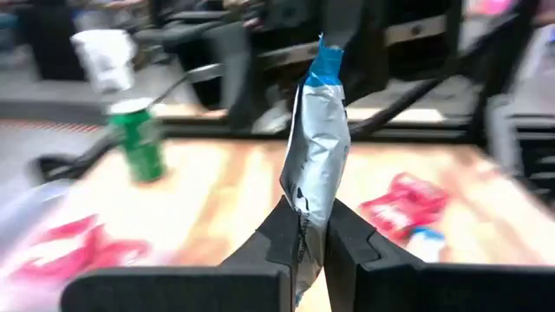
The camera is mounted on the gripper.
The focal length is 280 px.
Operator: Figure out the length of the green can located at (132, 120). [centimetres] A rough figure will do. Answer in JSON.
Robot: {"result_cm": 13}
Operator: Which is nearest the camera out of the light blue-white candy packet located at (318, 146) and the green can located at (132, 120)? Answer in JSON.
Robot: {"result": "light blue-white candy packet"}
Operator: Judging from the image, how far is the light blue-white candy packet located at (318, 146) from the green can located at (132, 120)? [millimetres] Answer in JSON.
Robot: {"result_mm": 386}
